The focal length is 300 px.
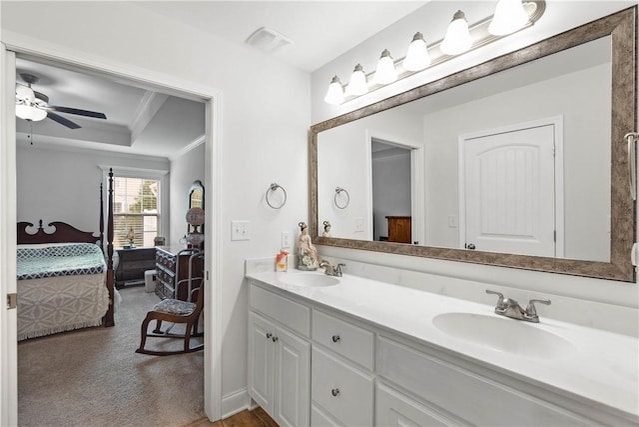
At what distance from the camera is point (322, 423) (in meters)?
1.42

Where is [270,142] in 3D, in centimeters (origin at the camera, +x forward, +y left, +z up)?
(215, 35, 50)

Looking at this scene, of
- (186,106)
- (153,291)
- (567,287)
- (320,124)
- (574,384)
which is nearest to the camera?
(574,384)

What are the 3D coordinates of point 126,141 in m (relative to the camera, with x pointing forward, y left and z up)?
(4.95, 3.15, 1.17)

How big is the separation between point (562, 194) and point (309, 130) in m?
1.68

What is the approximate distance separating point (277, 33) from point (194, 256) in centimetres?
269

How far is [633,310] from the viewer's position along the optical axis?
3.34ft

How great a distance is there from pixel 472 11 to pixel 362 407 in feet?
5.99

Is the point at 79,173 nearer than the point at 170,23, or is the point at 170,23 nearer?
the point at 170,23

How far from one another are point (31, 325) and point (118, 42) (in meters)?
3.16

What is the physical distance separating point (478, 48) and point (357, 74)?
27.4 inches

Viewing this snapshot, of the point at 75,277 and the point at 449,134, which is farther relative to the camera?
the point at 75,277

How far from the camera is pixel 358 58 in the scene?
2008 mm

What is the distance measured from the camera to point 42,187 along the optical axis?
4.83 metres

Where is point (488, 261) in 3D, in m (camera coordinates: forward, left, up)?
(1.38, -0.77, -0.22)

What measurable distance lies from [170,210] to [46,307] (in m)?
3.06

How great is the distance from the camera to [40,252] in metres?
4.29

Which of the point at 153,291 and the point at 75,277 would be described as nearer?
the point at 75,277

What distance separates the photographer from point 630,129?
3.39 ft

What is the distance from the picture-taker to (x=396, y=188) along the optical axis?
1827mm

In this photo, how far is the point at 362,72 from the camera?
188 cm

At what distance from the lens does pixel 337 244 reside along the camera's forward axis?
7.14 feet

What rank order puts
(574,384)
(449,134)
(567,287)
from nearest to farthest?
(574,384) < (567,287) < (449,134)
